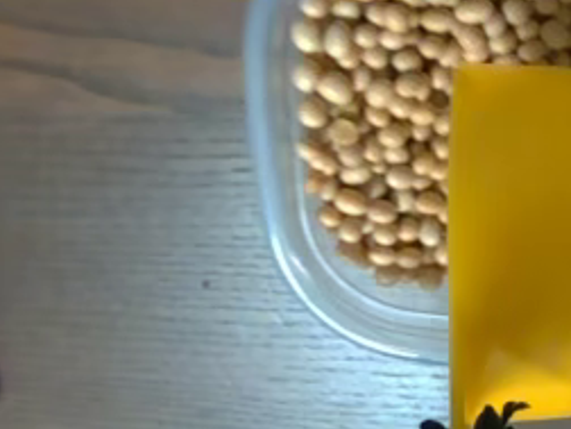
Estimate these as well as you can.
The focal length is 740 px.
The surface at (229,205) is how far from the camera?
Close to 27.0 centimeters.
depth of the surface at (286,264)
Depth: 18.6 centimeters.
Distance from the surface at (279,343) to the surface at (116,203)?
It comes to 7.9 centimeters.
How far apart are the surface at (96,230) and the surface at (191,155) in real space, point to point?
Approximately 5.1 centimeters.
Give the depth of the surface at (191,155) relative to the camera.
26.5 centimeters from the camera.
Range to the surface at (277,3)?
Looks like 16.1 centimeters.
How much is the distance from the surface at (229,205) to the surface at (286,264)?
It comes to 8.8 centimeters.
